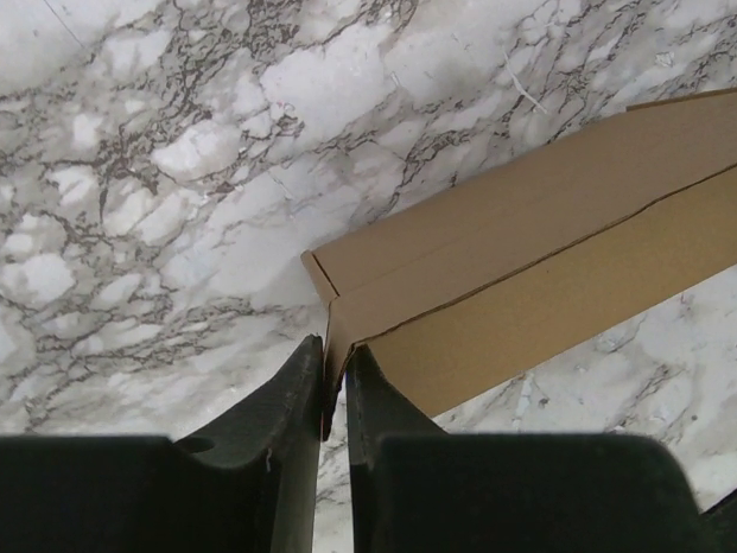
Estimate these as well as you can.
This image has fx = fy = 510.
Please tell me the depth of the spot at pixel <420, 402> as seen from the camera. 16.6 cm
What depth would a depth sensor at the camera report for the spot at pixel <253, 95>? 23.3 cm
How far apart, point to point, are the spot at pixel <112, 322> and the spot at pixel <253, 95>? 12.5 cm
What's the z-distance of the spot at pixel <667, 237> from the camera? 17.1 cm
Between the spot at pixel <120, 80> and the spot at pixel <667, 237>, what's the distance? 22.5 cm
What distance separates the spot at pixel <112, 322> from the camera? 24.0 cm
What distance separates the spot at pixel <300, 37> from the camera? 23.2 cm
How far back from the lens is the spot at pixel <120, 80>? 22.0 cm
